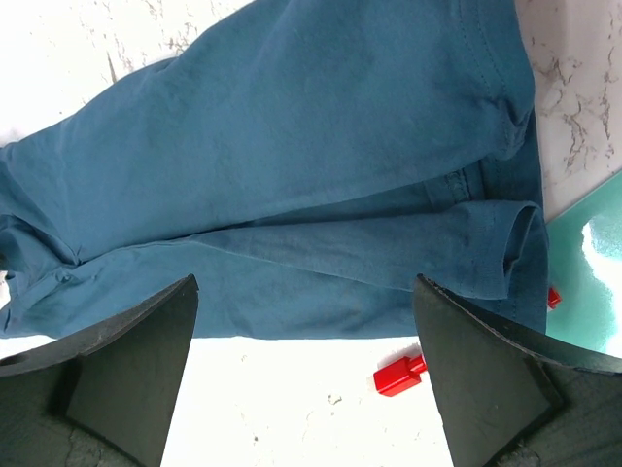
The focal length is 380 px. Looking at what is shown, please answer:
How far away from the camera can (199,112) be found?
10.33 inches

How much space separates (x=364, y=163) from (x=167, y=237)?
18.5cm

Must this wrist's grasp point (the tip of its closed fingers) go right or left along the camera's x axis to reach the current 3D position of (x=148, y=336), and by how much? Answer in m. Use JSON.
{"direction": "left", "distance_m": 0.042}

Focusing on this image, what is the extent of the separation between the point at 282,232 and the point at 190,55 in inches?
4.92

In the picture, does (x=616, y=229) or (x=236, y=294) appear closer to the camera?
(x=616, y=229)

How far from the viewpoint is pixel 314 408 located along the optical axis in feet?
0.860

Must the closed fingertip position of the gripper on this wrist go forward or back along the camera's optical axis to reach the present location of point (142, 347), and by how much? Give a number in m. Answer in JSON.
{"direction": "back", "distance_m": 0.049}

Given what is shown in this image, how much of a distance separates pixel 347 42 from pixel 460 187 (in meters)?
0.088

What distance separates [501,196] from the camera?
0.563ft

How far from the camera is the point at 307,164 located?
0.228m

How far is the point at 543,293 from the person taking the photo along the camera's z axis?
164 millimetres

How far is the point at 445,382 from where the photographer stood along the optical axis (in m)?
0.116

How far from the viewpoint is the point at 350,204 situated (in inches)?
8.52

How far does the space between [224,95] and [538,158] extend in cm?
18.2

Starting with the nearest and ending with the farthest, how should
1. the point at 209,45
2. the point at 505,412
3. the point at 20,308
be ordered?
1. the point at 505,412
2. the point at 209,45
3. the point at 20,308

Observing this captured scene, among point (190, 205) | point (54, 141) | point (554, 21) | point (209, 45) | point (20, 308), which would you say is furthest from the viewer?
point (20, 308)

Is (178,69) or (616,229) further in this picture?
(178,69)

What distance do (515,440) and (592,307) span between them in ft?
0.387

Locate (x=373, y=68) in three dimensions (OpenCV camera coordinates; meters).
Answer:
(0.031, -0.078, 0.179)

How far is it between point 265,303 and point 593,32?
22.3 cm

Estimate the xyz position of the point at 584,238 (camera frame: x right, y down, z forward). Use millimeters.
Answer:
(117, 2, 159)

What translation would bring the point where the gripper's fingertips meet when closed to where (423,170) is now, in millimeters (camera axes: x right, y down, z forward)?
(55, -51, 29)

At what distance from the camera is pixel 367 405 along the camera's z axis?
0.237 metres

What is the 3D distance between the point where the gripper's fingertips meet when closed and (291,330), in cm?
11.4

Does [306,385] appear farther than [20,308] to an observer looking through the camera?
No

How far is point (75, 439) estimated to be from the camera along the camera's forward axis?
72 millimetres

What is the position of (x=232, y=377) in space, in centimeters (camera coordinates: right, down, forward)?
(-6.1, 11.4, 30.4)
